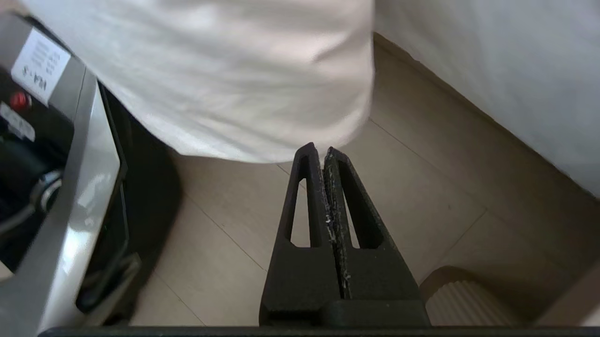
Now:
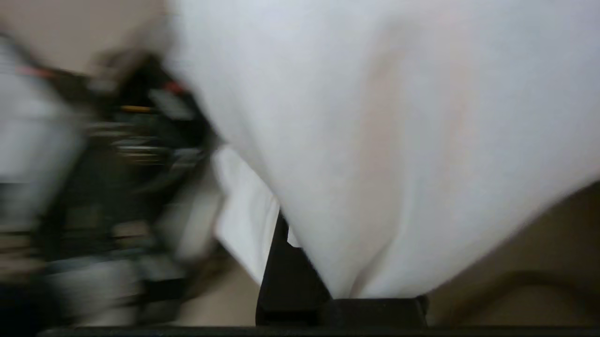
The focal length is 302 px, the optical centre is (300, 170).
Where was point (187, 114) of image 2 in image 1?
[32, 129]
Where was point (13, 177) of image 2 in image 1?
out of view
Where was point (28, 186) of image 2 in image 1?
out of view
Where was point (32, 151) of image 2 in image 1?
out of view
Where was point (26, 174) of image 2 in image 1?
out of view
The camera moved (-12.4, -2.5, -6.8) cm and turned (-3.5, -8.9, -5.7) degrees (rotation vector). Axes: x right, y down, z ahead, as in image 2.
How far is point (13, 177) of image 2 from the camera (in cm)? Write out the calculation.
Match in image 1: out of view, so can't triangulate
Depth by eye ≈ 40.9 cm
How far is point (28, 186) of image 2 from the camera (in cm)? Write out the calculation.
Match in image 1: out of view, so can't triangulate
Depth by eye ≈ 41.1 cm
